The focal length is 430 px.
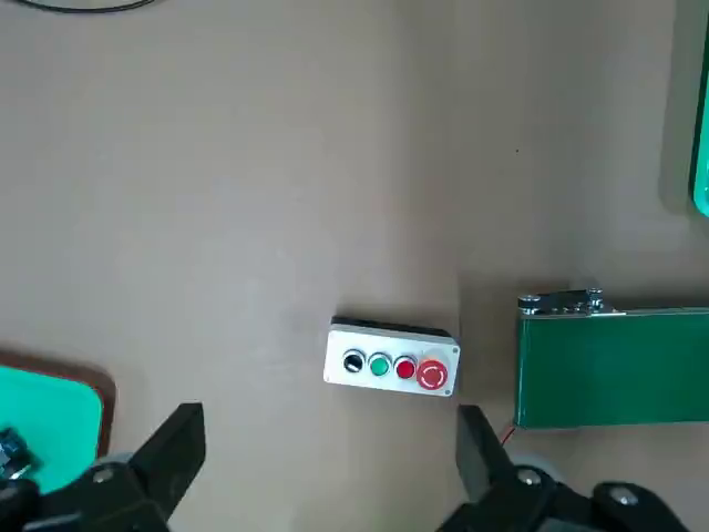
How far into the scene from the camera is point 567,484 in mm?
660

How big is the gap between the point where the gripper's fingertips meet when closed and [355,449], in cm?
53.7

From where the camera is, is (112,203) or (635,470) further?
(635,470)

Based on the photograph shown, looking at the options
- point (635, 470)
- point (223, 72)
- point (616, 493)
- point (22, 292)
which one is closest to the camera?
point (616, 493)

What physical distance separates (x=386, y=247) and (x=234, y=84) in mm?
292

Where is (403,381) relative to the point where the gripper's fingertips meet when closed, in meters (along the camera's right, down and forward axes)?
(0.069, 0.089, 0.393)

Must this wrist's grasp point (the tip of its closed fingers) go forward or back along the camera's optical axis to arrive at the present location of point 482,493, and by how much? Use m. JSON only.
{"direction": "back", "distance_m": 0.048}

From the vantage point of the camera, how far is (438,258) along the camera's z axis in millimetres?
598

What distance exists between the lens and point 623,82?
0.560 m

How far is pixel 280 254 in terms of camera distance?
595 mm

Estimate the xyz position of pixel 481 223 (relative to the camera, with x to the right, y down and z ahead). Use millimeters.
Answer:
(172, -67, 590)

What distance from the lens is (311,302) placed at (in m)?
0.607

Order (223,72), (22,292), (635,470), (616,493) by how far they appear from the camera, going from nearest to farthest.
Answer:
1. (616,493)
2. (223,72)
3. (22,292)
4. (635,470)

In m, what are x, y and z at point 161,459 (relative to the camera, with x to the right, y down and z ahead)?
(-0.051, 0.049, 0.111)

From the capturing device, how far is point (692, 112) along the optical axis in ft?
1.862

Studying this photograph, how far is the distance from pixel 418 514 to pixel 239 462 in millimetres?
288

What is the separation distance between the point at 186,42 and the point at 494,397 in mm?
644

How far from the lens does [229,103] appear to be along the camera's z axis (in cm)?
55.9

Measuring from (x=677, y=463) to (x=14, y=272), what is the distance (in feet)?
3.339

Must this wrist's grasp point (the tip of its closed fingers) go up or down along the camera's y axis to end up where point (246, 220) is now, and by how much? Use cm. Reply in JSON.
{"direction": "up", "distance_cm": 12.2}

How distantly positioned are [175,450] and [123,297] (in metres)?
0.557

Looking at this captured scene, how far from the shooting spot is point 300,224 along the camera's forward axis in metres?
0.588

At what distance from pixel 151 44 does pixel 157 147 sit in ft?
0.420

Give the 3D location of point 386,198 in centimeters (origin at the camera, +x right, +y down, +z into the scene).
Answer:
(4.0, -9.9, 58.3)

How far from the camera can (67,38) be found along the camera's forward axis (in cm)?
54.3

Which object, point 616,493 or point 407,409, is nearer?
point 616,493
